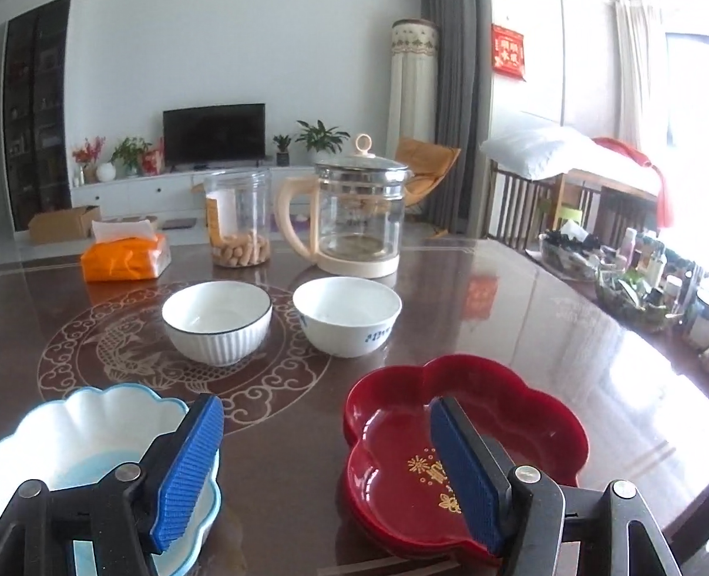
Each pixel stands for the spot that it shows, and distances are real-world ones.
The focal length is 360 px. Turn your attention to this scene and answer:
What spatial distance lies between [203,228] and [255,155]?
0.749m

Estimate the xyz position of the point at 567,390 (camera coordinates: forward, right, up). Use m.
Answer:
(0.339, 0.237, -0.108)

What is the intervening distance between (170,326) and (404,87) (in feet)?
9.295

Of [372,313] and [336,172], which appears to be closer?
[372,313]

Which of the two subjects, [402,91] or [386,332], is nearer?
[386,332]

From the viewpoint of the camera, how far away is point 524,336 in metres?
0.441

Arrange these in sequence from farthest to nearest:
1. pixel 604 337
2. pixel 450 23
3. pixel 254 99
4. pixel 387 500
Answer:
pixel 254 99, pixel 450 23, pixel 604 337, pixel 387 500

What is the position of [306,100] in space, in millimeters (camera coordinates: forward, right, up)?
(2684, -360, 1542)

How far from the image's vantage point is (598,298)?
27.55 inches

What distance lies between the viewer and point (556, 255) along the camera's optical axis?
34.31 inches

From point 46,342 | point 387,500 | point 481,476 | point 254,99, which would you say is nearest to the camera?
point 481,476

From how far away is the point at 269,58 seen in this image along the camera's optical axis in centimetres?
247.9

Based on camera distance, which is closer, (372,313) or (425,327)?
(372,313)

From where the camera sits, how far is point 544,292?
580mm

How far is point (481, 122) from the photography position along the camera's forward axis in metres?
2.278

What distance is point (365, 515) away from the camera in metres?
0.158

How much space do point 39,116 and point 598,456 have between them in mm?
3809

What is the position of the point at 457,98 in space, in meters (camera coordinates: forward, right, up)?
(2.342, 0.778, 1.393)

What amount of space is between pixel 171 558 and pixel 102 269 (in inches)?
20.20

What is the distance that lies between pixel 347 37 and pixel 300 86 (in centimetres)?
61.0

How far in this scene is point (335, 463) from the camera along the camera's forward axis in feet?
0.821

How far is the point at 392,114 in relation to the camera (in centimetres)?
269.8

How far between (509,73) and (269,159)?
1.997 meters
